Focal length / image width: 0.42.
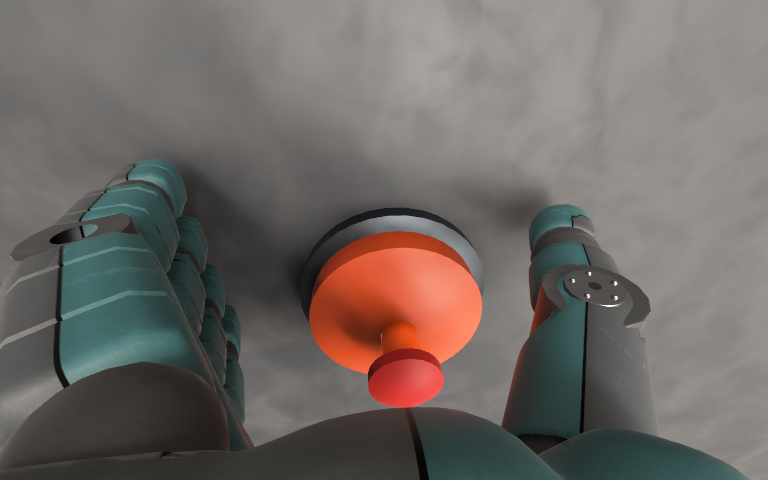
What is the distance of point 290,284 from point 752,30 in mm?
269

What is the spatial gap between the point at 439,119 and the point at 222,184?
0.117 metres

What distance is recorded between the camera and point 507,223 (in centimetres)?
20.0

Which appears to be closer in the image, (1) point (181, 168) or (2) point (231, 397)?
(2) point (231, 397)

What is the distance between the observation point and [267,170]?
0.173 m

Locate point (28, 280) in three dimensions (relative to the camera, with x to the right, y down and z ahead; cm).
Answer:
(-6.9, 0.8, 6.5)

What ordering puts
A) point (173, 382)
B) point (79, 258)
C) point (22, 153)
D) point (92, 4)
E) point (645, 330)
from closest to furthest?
point (173, 382)
point (79, 258)
point (92, 4)
point (22, 153)
point (645, 330)

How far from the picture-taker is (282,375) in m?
0.257

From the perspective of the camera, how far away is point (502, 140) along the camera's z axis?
0.570 ft

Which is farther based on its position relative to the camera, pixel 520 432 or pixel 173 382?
pixel 520 432

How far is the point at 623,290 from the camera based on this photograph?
0.351 feet

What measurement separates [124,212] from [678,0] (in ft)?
0.759

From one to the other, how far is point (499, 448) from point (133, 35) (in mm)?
189

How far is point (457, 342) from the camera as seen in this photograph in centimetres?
20.2

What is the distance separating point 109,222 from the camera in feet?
0.292

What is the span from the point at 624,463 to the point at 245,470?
0.153ft

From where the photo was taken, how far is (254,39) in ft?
0.469

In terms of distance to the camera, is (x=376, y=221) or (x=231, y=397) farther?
(x=376, y=221)

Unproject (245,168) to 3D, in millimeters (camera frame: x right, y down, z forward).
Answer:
(-71, -37, 172)

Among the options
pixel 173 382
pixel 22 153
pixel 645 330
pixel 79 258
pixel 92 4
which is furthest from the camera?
pixel 645 330

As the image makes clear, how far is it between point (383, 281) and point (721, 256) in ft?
0.773

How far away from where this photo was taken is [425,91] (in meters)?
0.159

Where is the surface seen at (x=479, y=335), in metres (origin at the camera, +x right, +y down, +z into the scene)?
(0.071, 0.071, 0.249)
